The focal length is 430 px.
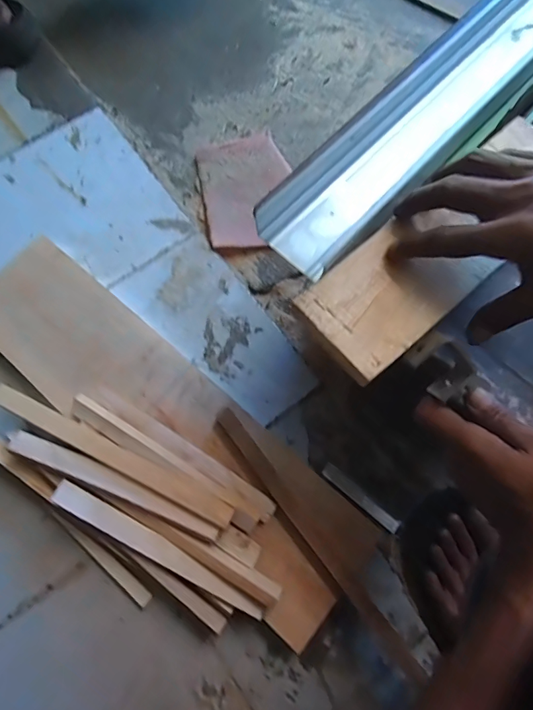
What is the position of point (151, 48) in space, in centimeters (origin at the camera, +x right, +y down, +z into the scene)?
(-19.8, -52.7, 73.8)

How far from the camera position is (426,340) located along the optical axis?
12.59 inches

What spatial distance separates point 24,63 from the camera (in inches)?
28.82

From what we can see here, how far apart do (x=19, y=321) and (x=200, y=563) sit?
382 millimetres

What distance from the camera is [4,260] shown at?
2.034 feet

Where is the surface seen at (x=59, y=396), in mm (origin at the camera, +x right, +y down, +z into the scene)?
(-260, 52, 537)

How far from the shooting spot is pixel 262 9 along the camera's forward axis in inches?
30.29

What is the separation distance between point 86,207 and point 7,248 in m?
0.128

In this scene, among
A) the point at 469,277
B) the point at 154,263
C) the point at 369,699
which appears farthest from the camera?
the point at 154,263

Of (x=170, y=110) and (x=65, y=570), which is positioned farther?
(x=170, y=110)

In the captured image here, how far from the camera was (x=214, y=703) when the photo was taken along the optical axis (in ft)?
1.529

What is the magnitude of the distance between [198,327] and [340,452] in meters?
0.255

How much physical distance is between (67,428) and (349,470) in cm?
35.3

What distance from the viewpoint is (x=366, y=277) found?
335mm

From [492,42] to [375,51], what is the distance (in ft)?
1.223

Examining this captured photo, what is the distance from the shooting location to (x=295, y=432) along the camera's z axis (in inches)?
22.03

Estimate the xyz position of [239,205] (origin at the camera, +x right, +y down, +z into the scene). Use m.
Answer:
(-0.041, -0.227, 0.649)

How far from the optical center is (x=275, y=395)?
0.571m

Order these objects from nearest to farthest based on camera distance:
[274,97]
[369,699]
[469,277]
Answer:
1. [469,277]
2. [369,699]
3. [274,97]

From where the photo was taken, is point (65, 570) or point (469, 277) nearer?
point (469, 277)

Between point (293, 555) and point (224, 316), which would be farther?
point (224, 316)

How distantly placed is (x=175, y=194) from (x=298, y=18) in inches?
15.99

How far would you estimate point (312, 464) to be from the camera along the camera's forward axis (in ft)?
1.797
